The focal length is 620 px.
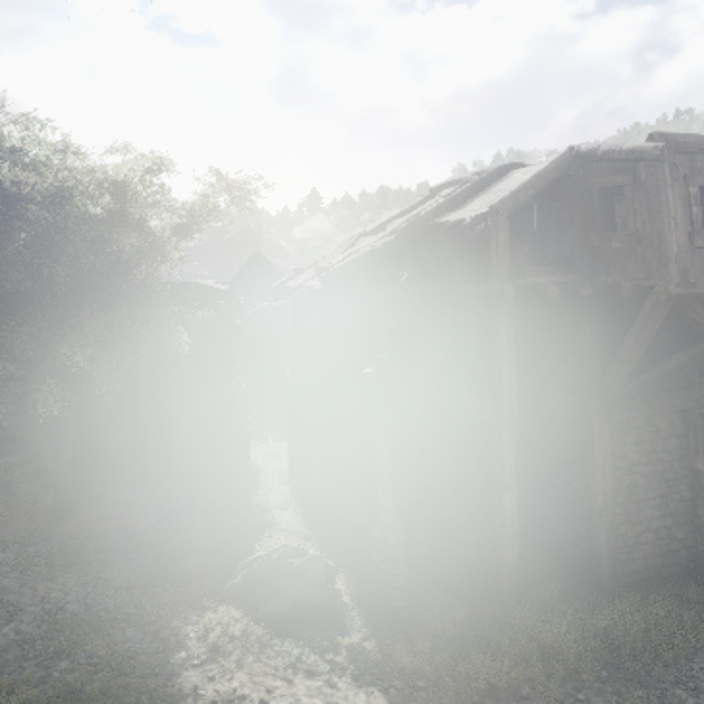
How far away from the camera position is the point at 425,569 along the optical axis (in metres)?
15.4

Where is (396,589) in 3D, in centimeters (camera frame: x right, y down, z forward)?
(83, 467, 1370)

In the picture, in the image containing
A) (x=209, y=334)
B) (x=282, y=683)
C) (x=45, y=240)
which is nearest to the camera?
(x=282, y=683)

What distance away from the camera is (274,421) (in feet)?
107

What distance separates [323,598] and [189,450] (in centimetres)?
999

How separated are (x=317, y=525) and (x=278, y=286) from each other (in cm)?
696

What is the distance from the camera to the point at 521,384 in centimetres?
1695

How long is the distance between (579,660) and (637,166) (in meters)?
9.40

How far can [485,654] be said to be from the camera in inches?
507

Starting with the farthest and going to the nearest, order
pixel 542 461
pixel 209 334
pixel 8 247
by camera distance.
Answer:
pixel 209 334, pixel 542 461, pixel 8 247

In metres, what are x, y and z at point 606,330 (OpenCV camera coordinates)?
(5.73, -0.61, 14.67)

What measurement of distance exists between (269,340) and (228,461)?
44.1 feet

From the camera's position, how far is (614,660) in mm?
12396

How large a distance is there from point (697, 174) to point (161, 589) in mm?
14065

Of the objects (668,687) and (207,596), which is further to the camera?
(207,596)

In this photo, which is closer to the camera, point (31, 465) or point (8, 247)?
point (8, 247)

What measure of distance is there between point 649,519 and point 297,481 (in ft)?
30.9

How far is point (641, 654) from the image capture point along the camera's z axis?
41.1 feet

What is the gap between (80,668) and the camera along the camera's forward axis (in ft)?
37.0

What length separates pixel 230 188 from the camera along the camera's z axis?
56.4ft

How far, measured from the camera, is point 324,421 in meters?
17.6

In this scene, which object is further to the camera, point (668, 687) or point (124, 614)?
point (124, 614)

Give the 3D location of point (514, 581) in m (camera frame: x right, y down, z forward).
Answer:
(3.32, 4.65, 14.35)
